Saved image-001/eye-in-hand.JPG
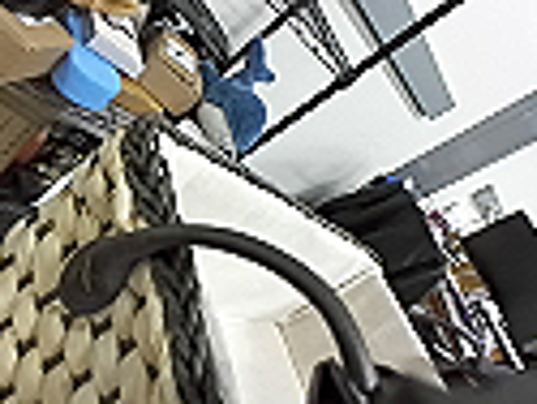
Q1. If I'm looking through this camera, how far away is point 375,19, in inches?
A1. 45.9 inches

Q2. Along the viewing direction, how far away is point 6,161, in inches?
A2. 36.6 inches

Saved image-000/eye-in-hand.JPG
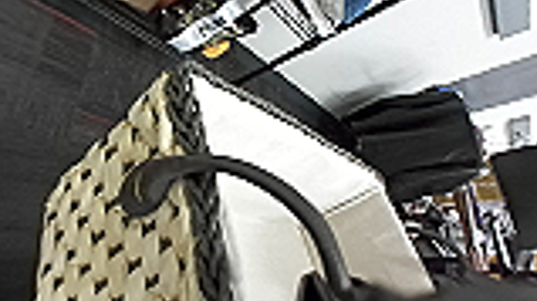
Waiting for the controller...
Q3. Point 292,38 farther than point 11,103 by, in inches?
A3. 29.4 inches

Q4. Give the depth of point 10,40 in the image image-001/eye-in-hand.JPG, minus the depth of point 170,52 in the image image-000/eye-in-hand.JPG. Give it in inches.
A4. -16.4 inches

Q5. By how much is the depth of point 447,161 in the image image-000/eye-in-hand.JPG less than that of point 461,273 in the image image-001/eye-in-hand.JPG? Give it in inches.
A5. 32.2 inches

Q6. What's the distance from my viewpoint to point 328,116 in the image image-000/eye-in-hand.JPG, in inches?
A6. 86.7 inches

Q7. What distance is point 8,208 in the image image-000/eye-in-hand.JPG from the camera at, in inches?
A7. 28.8 inches

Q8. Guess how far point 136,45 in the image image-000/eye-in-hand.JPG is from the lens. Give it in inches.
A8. 45.4 inches

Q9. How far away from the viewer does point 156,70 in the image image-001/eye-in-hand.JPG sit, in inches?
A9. 34.0 inches

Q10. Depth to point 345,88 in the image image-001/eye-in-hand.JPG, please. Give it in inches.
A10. 35.3 inches

